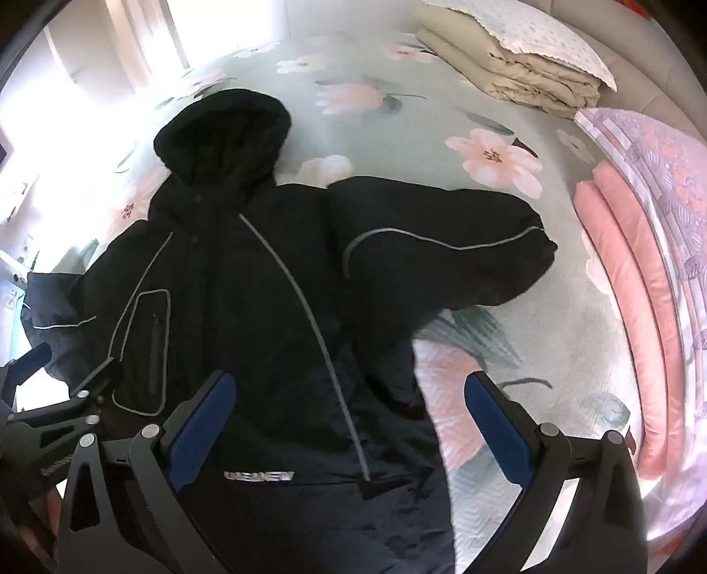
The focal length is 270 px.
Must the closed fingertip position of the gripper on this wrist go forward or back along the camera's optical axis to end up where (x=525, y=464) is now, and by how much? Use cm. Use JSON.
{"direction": "back", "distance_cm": 7.4}

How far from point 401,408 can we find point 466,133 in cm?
52.5

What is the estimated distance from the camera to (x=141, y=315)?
0.299m

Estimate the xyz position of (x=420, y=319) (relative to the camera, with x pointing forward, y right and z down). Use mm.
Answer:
(241, 62, 23)

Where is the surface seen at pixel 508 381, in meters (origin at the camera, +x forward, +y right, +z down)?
(0.288, 0.195, 0.110)

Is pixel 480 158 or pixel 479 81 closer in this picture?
pixel 480 158

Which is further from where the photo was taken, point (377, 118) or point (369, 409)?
point (377, 118)

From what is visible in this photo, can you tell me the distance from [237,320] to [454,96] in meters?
0.701

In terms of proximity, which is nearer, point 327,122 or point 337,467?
point 337,467

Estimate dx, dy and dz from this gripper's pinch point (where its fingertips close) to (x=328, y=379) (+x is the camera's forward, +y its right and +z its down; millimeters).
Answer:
(144, -26, 53)

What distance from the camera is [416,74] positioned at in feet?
1.853

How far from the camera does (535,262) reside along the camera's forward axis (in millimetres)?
317

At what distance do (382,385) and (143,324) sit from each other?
1.068 feet

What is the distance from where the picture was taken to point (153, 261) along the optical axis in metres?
0.329

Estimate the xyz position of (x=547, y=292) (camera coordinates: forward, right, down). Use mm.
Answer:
(333, 293, -2)

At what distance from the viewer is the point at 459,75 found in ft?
1.925

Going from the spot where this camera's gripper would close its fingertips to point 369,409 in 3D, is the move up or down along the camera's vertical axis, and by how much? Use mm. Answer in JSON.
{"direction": "down", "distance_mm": 84}

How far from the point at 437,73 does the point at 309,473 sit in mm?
958

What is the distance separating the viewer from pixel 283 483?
0.757ft

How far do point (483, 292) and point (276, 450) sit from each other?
0.286 m

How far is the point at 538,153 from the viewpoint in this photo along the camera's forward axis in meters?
0.454

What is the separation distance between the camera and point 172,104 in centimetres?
53.6

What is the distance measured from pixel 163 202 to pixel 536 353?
24.02 inches

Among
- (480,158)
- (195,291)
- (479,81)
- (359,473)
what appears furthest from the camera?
(479,81)

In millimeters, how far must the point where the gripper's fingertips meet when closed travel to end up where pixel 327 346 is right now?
160

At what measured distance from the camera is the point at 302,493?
0.744 ft

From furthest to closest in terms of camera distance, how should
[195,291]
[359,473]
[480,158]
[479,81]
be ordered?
[479,81] > [480,158] > [195,291] > [359,473]
